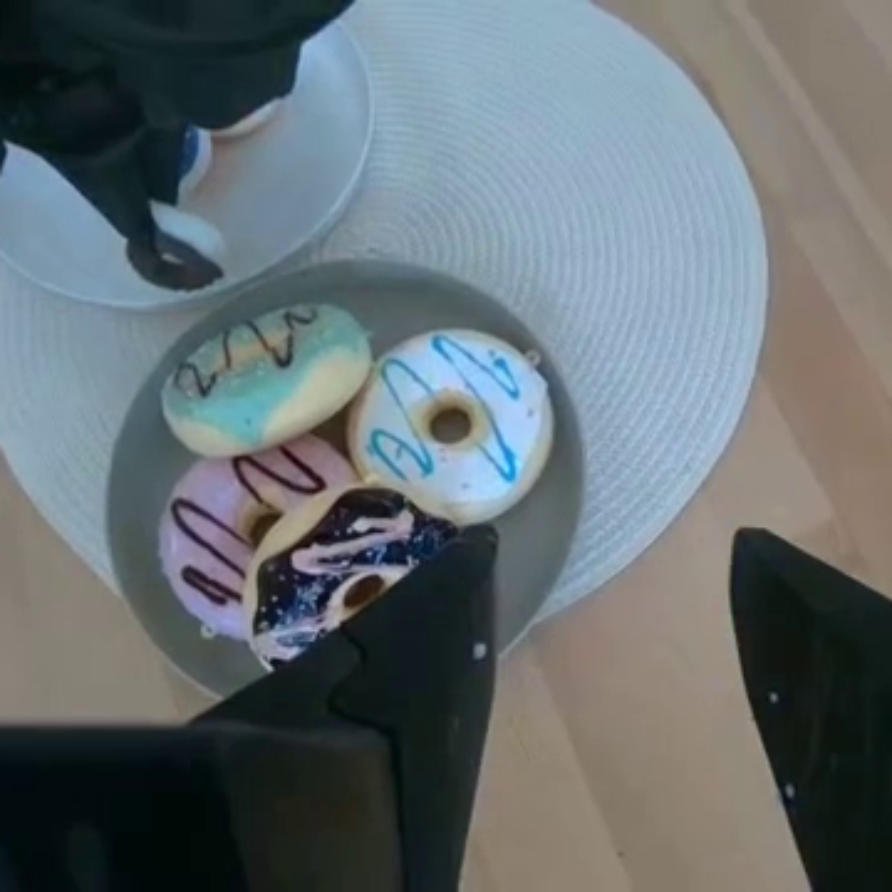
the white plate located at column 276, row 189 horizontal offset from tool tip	14.3 centimeters left
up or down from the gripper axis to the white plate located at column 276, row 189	up
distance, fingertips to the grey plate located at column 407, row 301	28.2 centimeters
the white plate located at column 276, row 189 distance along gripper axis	31.6 centimeters
